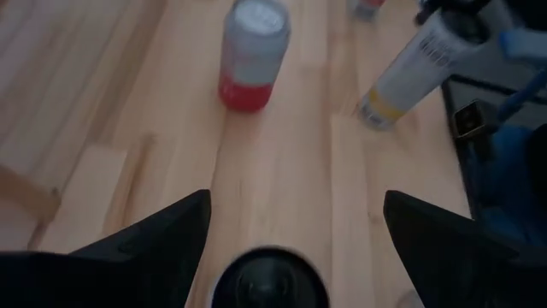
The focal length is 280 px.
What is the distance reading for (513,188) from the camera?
388 mm

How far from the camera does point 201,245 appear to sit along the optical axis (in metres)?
0.097

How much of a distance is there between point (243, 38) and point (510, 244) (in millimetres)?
235

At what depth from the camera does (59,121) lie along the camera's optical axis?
0.953 ft

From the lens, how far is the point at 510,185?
1.278ft

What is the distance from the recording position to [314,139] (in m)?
0.358

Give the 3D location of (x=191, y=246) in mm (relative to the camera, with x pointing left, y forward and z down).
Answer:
(27, 88, 29)

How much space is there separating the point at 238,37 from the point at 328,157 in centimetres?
18.1

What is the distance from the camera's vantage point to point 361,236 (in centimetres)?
31.8

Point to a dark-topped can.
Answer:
[271, 275]

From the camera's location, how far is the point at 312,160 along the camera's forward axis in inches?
13.55

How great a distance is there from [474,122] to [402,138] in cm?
10.0

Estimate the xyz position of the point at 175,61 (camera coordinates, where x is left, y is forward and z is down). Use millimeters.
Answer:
(130, 358, -125)

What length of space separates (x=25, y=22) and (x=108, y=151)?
0.207 m

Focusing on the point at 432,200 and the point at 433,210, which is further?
the point at 432,200

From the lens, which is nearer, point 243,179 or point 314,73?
point 243,179

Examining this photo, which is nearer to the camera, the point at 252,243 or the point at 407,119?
the point at 252,243

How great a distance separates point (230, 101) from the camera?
329mm
